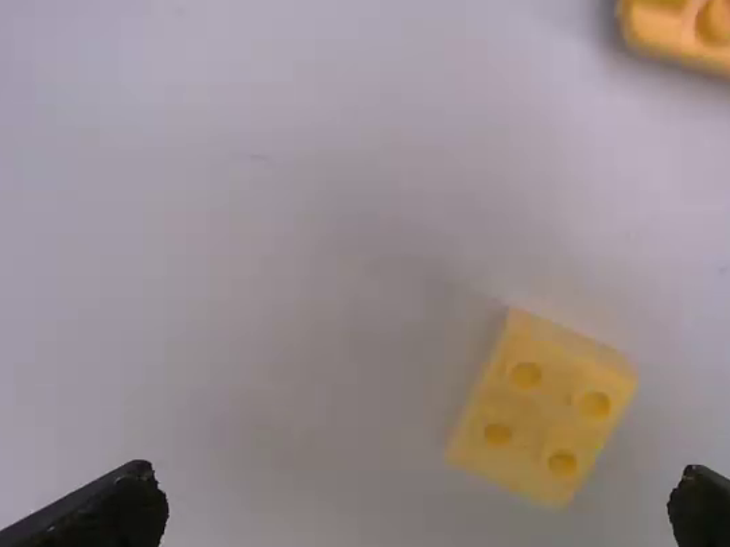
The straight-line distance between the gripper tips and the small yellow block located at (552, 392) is 57 mm.
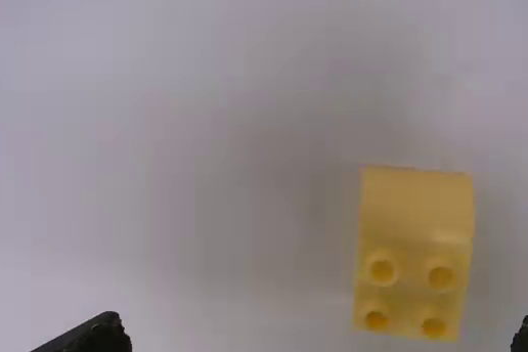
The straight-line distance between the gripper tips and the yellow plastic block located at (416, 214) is 39 mm.
